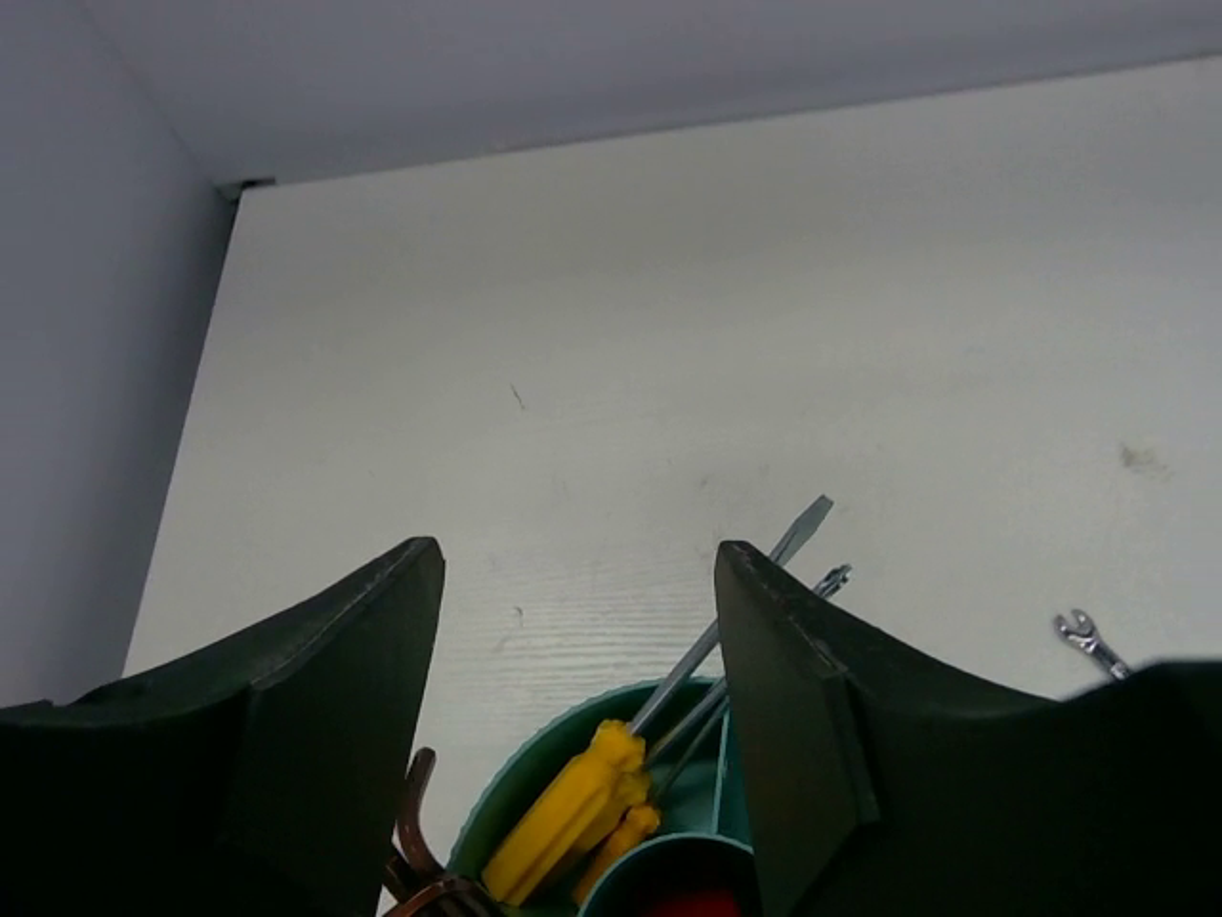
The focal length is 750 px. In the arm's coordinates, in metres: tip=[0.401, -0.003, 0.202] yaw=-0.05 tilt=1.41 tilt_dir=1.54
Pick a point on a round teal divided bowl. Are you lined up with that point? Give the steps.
Round teal divided bowl: at (537, 763)
Where the gripper would land if it went straight down: (625, 682)
Error right in the picture: about -0.028 m
Error up in the picture: about -0.023 m
Picture right, in the arm's axes = (cos(yaw), sin(yaw)) = (cos(-0.05), sin(-0.05)) = (0.999, -0.050)
Picture up, in the arm's axes = (-sin(yaw), cos(yaw)) = (0.050, 0.999)
Move = error right * picture right + error up * picture up = -0.028 * (0.999, -0.050) + (-0.023) * (0.050, 0.999) = (-0.029, -0.022) m
Target = tip + move = (0.401, -0.003) + (-0.029, -0.022) = (0.372, -0.025) m
Length of the move = sqrt((-0.029)^2 + (-0.022)^2) = 0.036 m
Lined up (within 0.02 m)? 0.036 >= 0.02, so no
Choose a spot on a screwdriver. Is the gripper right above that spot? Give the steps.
Screwdriver: at (600, 784)
Where the gripper would land if it went straight down: (625, 682)
Error right in the picture: about -0.008 m
Error up in the picture: about -0.029 m
Picture right, in the arm's axes = (cos(yaw), sin(yaw)) = (cos(-0.05), sin(-0.05)) = (0.999, -0.050)
Picture up, in the arm's axes = (-sin(yaw), cos(yaw)) = (0.050, 0.999)
Move = error right * picture right + error up * picture up = -0.008 * (0.999, -0.050) + (-0.029) * (0.050, 0.999) = (-0.009, -0.029) m
Target = tip + move = (0.401, -0.003) + (-0.009, -0.029) = (0.392, -0.032) m
Length of the move = sqrt((-0.009)^2 + (-0.029)^2) = 0.030 m
Lined up (within 0.02 m)? 0.030 >= 0.02, so no
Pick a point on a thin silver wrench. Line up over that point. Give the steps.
Thin silver wrench: at (1079, 635)
Where the gripper would land if it went straight down: (625, 682)
Error right in the picture: about 0.180 m
Error up in the picture: about 0.034 m
Picture right, in the arm's axes = (cos(yaw), sin(yaw)) = (cos(-0.05), sin(-0.05)) = (0.999, -0.050)
Picture up, in the arm's axes = (-sin(yaw), cos(yaw)) = (0.050, 0.999)
Move = error right * picture right + error up * picture up = 0.180 * (0.999, -0.050) + 0.034 * (0.050, 0.999) = (0.182, 0.025) m
Target = tip + move = (0.401, -0.003) + (0.182, 0.025) = (0.583, 0.022) m
Length of the move = sqrt(0.182^2 + 0.025^2) = 0.184 m
Lined up before moving (within 0.02 m)? 0.184 >= 0.02, so no
